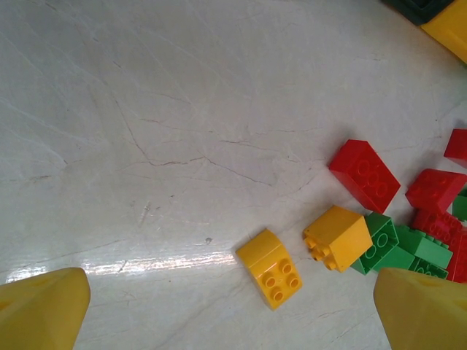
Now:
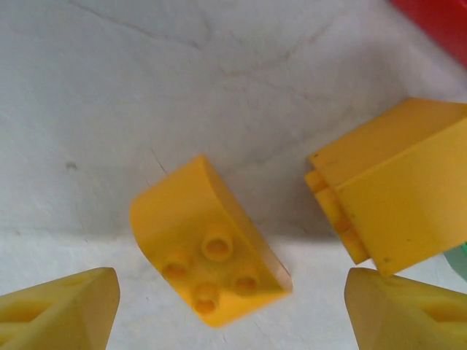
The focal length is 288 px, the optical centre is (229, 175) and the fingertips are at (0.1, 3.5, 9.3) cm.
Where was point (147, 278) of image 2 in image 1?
[232, 295]
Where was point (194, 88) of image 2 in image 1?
[267, 201]
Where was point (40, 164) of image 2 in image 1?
[193, 240]
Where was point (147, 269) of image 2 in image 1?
[233, 290]
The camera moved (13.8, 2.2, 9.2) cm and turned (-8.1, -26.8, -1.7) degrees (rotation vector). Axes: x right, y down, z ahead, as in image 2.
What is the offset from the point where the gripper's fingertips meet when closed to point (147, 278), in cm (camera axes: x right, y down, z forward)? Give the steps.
Same point in image 1: (232, 295)
Lens distortion: small
Corrected for the turn = (232, 295) rotated by (8.1, 26.8, 1.7) degrees = (371, 262)
Shift in x = 371 - 147 = 224 px
Pixels from centre = 371 - 229 = 142 px
Depth = (focal length * move right - pixels from centre * move ahead) / shift = (288 * 13.8 - 142 * 9.2) / 224 = (3974.4 - 1306.4) / 224 = 2668 / 224 = 11.9 cm
Right of the camera = (x - centre x) * depth / focal length = (147 - 229) * 11.9 / 288 = -3.4 cm
Down from the camera = (y - centre y) * depth / focal length = (278 - 175) * 11.9 / 288 = 4.3 cm
From the fingertips = (right, down, depth) - fingertips = (-3.4, 4.3, 11.9) - (0.1, 3.5, 9.3) = (-3.5, 0.8, 2.6) cm
Would the fingertips close on that exact spot? no
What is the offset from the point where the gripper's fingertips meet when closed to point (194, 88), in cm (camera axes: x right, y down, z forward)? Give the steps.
Same point in image 1: (267, 201)
Lens distortion: small
Corrected for the turn = (267, 201) rotated by (8.1, 26.8, 1.7) degrees = (425, 164)
Shift in x = 425 - 194 = 231 px
Pixels from centre = 425 - 229 = 196 px
Depth = (focal length * move right - pixels from centre * move ahead) / shift = (288 * 13.8 - 196 * 9.2) / 231 = (3974.4 - 1803.2) / 231 = 2171.2 / 231 = 9.4 cm
Right of the camera = (x - centre x) * depth / focal length = (194 - 229) * 9.4 / 288 = -1.1 cm
Down from the camera = (y - centre y) * depth / focal length = (88 - 175) * 9.4 / 288 = -2.8 cm
From the fingertips = (right, down, depth) - fingertips = (-1.1, -2.8, 9.4) - (0.1, 3.5, 9.3) = (-1.2, -6.3, 0.1) cm
Would the fingertips close on that exact spot? no
